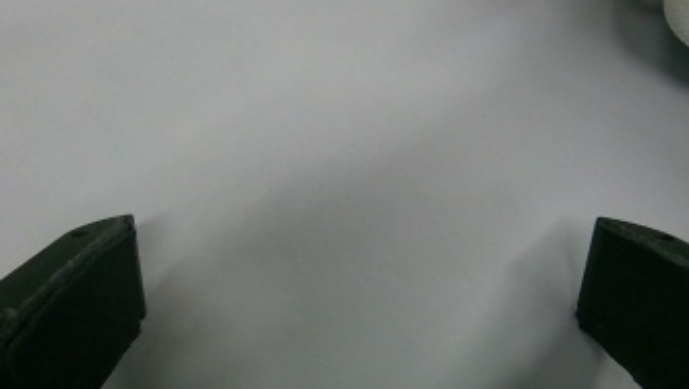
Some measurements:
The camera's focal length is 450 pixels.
Length of the straight line joining the point at (576, 114) and the point at (253, 40)? Use metres. Roughly is fine. Answer: 0.10
Okay, the point at (253, 40) versus the point at (541, 274): which one's closer to the camera? Answer: point at (541, 274)
what is distance of the point at (394, 270) to the camera
Use metres. Roughly is fine. Answer: 0.11
What depth would a depth sensor at the camera report for the point at (640, 371)? Use metres. Roughly is fine. Answer: 0.08
I'm wondering how far the point at (54, 201) is from the point at (394, 270). Use metres. Roughly is fine. Answer: 0.09
Give the depth of the point at (576, 114) relative to the camera. Use metres. Roughly is fine. Answer: 0.13
I want to know how far the point at (332, 212) is from the camera. Use metres. Roughly is fine. Answer: 0.11
